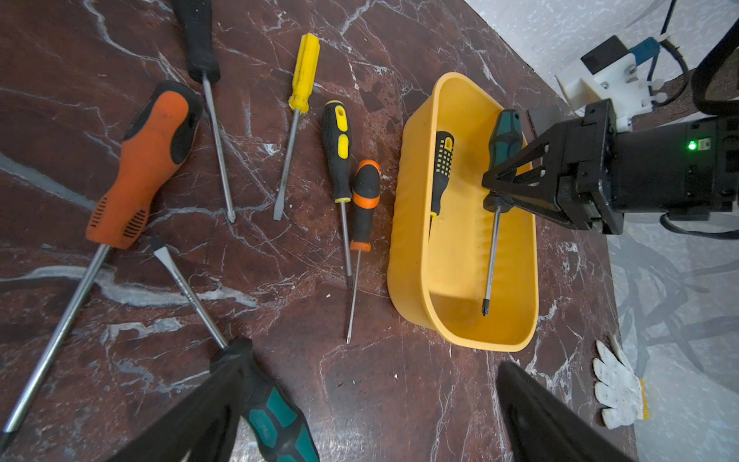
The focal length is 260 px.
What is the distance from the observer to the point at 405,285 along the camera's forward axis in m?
0.213

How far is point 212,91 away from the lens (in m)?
0.198

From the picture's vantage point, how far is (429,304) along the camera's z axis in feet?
0.620

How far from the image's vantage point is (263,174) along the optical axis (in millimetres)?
208

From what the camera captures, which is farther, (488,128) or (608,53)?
(488,128)

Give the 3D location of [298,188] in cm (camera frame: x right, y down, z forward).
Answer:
(-5.9, -3.3, 22.1)

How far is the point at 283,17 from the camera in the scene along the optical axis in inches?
9.50

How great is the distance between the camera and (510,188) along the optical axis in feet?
0.785

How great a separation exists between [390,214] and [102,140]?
0.723ft

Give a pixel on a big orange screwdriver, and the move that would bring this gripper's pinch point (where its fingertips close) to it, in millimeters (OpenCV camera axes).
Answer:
(147, 160), offset (-126, -88, 53)

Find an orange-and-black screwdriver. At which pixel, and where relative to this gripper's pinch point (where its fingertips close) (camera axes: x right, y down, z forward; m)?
[364,200], offset (-0.002, -0.075, 0.134)

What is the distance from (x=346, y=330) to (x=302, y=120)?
17.8 cm

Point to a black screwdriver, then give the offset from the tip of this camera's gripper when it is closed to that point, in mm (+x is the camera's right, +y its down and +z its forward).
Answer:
(197, 39), offset (-119, -175, 85)

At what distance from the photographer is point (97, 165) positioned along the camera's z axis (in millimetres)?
156

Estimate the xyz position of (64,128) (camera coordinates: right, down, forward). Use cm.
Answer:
(-17.7, -5.5, 15.1)

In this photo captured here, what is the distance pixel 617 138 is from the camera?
19.1cm

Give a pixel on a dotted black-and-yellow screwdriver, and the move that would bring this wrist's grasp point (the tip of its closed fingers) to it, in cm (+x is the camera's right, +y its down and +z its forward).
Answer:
(441, 168), offset (8.0, -11.2, 18.5)

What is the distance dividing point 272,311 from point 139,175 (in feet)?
0.374

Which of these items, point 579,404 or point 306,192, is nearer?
point 306,192

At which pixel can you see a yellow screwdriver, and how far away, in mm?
[304,72], 224 mm

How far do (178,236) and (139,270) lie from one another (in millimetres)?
27

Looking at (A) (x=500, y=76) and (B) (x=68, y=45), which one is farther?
(A) (x=500, y=76)

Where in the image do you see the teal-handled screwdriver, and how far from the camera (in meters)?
(504,136), 0.272 meters
